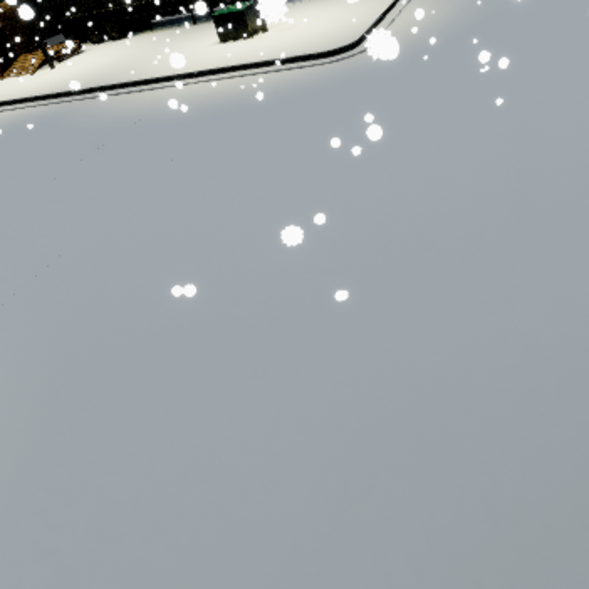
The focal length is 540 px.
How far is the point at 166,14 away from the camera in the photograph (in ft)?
115

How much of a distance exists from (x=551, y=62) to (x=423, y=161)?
5.18m

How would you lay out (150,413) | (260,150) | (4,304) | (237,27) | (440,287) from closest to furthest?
(150,413) → (440,287) → (4,304) → (260,150) → (237,27)

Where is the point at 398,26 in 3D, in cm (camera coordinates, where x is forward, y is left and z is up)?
(1819, -360, 900)

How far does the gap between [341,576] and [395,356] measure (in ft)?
7.50

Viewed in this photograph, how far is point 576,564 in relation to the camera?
336cm

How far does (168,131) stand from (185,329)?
29.2ft

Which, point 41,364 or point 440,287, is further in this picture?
point 41,364

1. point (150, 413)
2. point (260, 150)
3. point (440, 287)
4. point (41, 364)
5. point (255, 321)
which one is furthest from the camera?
point (260, 150)

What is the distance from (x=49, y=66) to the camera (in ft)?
84.7

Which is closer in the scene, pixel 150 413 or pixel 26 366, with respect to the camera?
pixel 150 413

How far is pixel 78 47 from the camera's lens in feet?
92.7

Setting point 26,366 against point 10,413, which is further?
point 26,366

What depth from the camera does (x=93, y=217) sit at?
10760 mm

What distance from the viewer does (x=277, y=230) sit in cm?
840

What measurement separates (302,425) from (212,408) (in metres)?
1.06

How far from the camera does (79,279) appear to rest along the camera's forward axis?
8.77 meters

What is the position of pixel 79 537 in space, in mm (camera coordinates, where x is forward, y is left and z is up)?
(4748, 1809, -2097)

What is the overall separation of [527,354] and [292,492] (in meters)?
2.56

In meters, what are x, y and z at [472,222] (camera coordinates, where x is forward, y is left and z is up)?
(7.16, -2.46, 0.97)

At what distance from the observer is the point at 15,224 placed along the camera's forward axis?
37.7 ft

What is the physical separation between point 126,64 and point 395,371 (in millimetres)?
21159

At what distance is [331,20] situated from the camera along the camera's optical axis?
20204 mm
